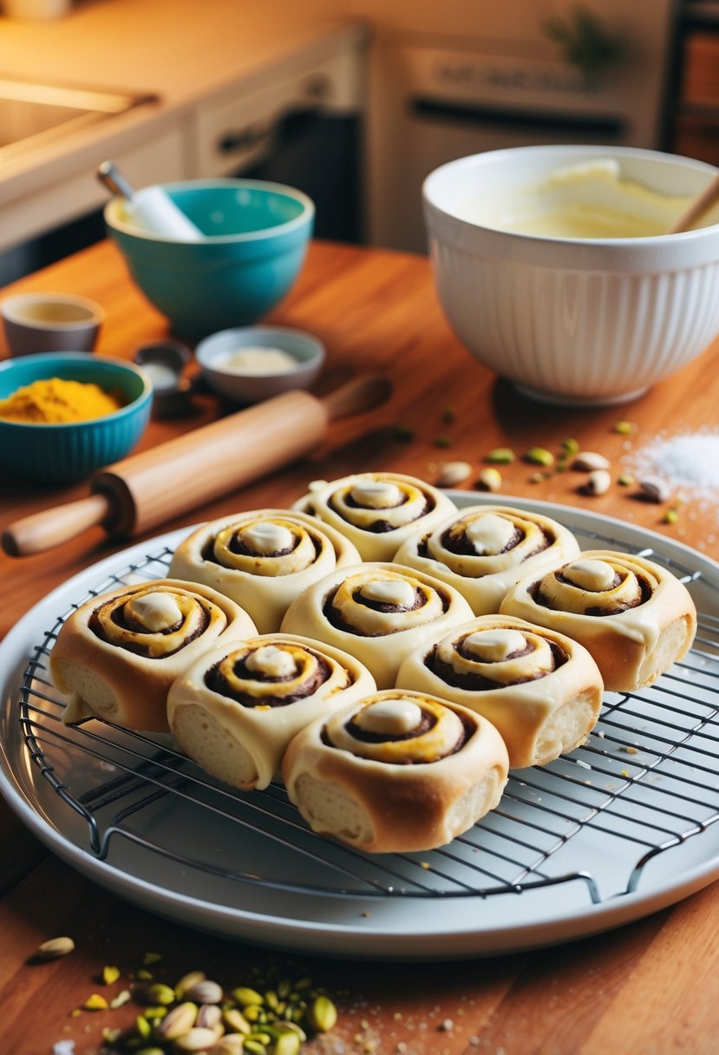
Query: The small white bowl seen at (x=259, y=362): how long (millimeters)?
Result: Best guess, 73mm.
